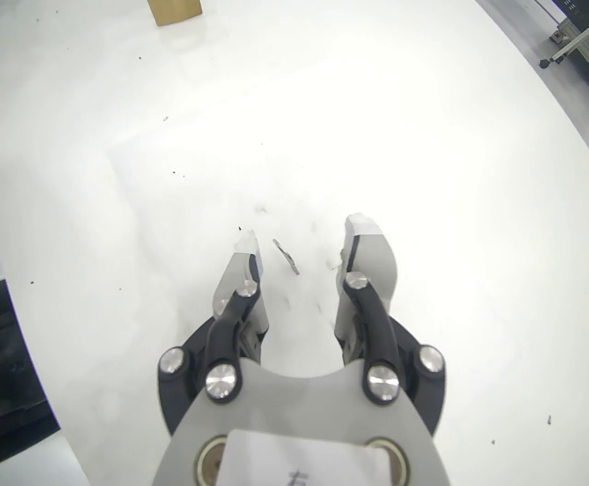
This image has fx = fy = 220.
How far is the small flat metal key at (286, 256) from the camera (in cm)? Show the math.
Physical span ≈ 3.0 cm
Edges: (274, 238), (299, 274)
Apparent span = √((299 - 274)² + (274 - 238)²) = 44 px
Distance from the camera = focal length · physical span / apparent span = 220 · 3.0 / 44 = 15.0 cm
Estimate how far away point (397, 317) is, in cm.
15.4
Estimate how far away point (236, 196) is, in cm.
16.1
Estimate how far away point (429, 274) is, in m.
0.165
